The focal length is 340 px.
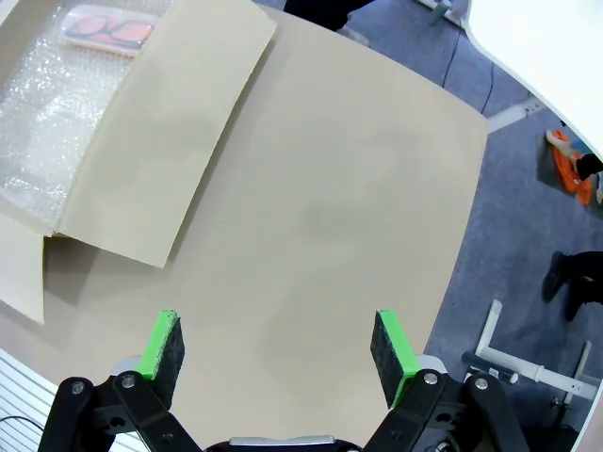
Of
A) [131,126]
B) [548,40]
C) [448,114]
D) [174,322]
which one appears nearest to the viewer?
[174,322]

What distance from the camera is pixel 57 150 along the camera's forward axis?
34.6 cm

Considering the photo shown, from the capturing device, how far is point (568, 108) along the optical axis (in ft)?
1.71

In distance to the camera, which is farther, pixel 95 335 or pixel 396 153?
pixel 396 153

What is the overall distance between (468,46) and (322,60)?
1.55 metres

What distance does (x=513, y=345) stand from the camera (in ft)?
4.77

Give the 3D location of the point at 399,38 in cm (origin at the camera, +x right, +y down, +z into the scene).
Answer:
(46.1, -92.7, 139.5)

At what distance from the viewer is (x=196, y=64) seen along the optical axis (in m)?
0.33

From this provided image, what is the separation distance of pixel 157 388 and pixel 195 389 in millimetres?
325

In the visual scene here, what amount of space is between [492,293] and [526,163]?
0.72 meters

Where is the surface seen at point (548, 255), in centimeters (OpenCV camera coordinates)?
(135.1, 12.7, 151.9)

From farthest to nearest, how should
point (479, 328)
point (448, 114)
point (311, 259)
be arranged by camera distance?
point (479, 328) > point (448, 114) > point (311, 259)

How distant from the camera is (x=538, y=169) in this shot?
5.015 ft

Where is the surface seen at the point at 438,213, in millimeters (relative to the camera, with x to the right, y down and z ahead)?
(185, -26, 438)

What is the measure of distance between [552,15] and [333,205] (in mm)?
785

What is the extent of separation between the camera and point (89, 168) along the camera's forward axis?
0.27m

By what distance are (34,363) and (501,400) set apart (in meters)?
0.51

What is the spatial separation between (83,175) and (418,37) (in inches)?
65.20

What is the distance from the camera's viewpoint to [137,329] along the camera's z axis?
364 millimetres

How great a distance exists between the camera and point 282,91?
0.41m

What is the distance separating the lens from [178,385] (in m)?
0.37

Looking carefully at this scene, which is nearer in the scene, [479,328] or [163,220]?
[163,220]

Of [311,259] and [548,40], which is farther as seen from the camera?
[548,40]
